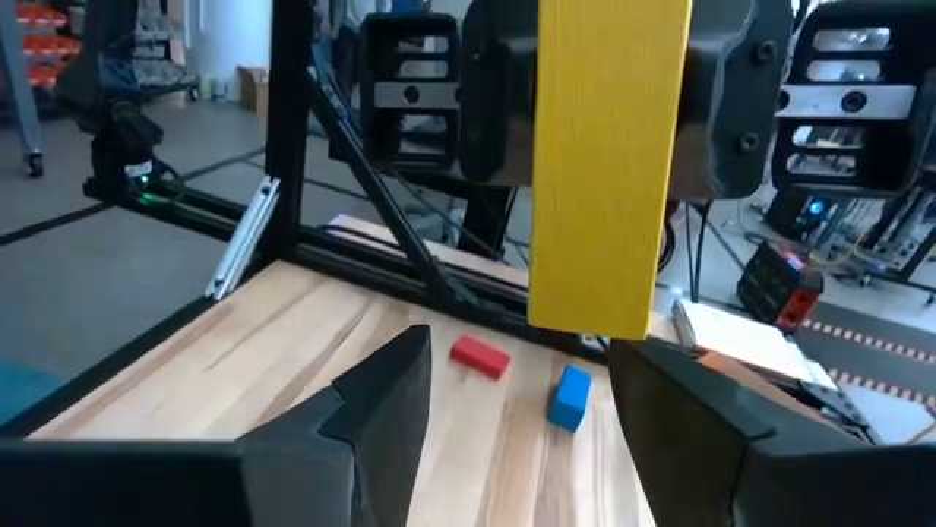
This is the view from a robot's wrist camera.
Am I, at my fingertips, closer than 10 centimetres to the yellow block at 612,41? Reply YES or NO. YES
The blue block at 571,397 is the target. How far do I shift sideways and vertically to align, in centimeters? right 8.2 centimetres, down 22.6 centimetres
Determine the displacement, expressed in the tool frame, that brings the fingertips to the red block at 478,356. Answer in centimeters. left 0.7 centimetres, down 21.4 centimetres, forward 35.1 centimetres
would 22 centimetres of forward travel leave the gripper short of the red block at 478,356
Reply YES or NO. YES
